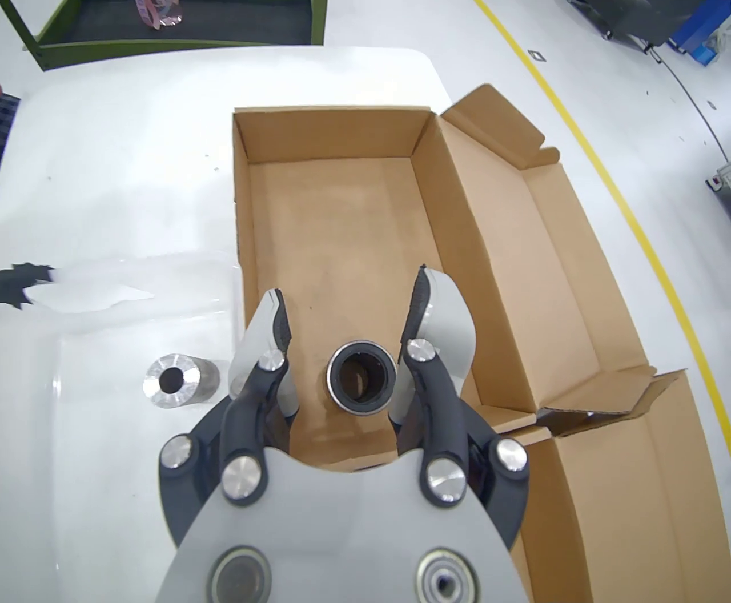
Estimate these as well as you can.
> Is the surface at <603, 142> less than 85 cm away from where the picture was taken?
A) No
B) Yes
A
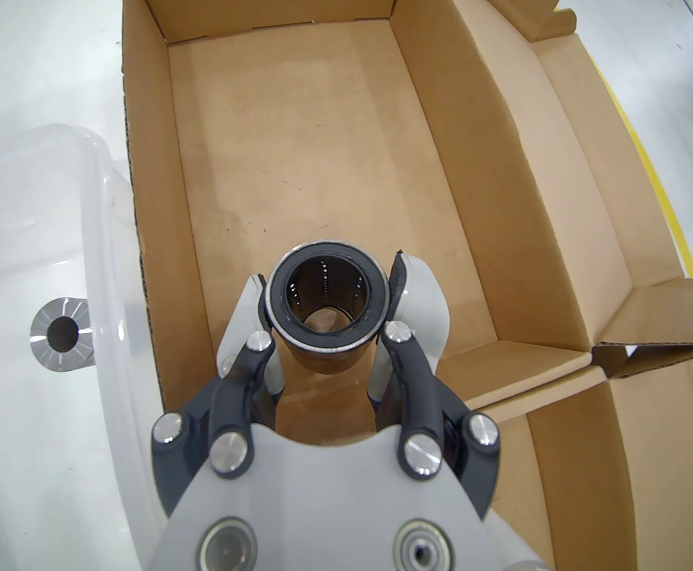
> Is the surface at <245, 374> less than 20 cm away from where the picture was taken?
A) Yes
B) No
A
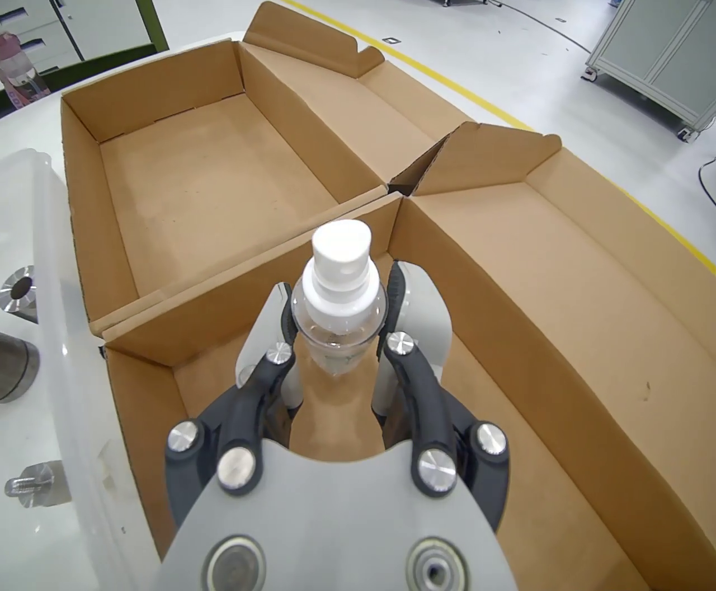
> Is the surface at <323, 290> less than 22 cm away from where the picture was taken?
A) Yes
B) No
A
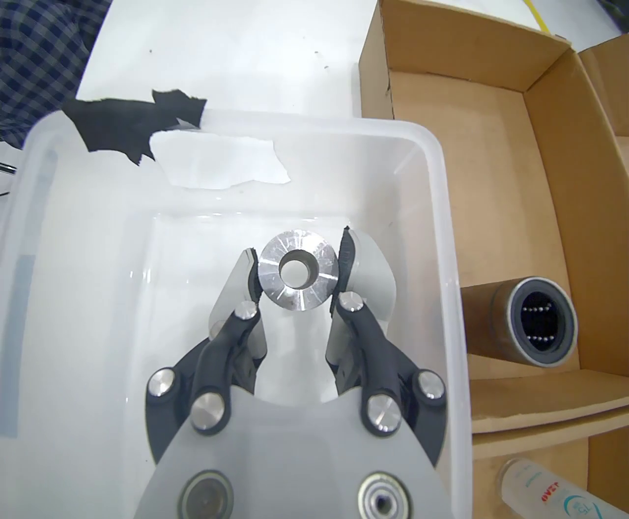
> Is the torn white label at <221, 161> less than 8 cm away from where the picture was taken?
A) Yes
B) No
B
